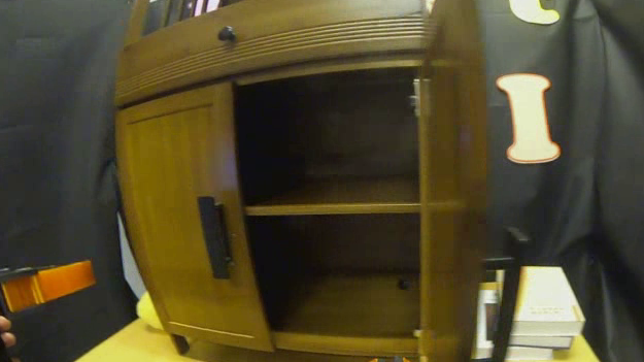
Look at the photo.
1. In terms of distance from the camera, by what margin does the point at (296, 281) exceed the point at (232, 224)? In mm, please. Write numbers in words.
Three hundred nineteen millimetres.
2. Quick one: depth of the point at (356, 244)? In mm, please. Write numbers in words.
Eight hundred thirty-six millimetres.
3. Depth reading at the point at (634, 48)? In mm, please. Write numbers in words.
Five hundred ninety-eight millimetres.
4. is the point at (203, 140) nearer to camera compared to the point at (314, 33)
Reply YES or NO.
NO.
5. How far are the point at (356, 244) and the point at (232, 224) from each other? In mm, please. Write numbers in words.
Four hundred fifteen millimetres.
6. how far is the point at (296, 281) from the point at (634, 48) in real life
In mm, please. Write numbers in words.
One thousand two hundred eighty-five millimetres.
